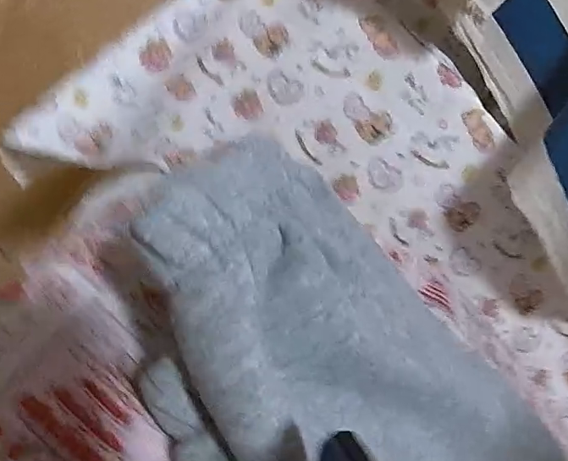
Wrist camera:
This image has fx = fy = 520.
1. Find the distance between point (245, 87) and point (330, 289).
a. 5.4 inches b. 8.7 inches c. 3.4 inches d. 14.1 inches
d. 14.1 inches
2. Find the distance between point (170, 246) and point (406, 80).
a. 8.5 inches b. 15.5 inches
b. 15.5 inches
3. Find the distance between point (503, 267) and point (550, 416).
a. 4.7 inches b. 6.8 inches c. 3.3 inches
b. 6.8 inches
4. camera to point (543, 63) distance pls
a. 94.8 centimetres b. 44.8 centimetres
b. 44.8 centimetres
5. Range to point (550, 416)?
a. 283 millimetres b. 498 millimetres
b. 498 millimetres
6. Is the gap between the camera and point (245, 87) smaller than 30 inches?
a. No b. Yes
b. Yes
